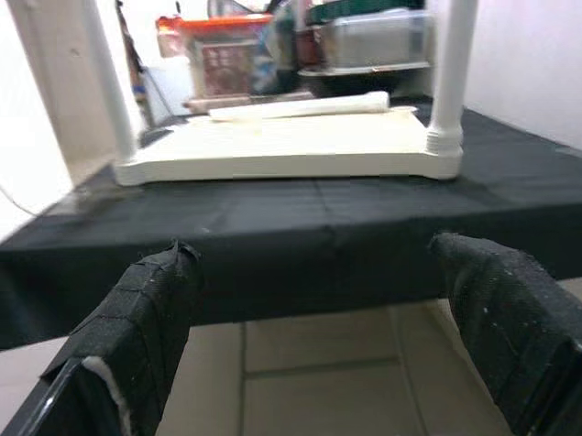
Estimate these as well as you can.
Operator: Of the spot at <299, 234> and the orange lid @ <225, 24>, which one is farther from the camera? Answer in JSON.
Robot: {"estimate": "orange lid @ <225, 24>"}
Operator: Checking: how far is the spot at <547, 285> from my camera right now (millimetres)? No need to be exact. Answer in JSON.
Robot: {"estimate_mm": 69}
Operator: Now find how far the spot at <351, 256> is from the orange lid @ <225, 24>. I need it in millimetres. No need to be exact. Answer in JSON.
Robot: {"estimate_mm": 1187}
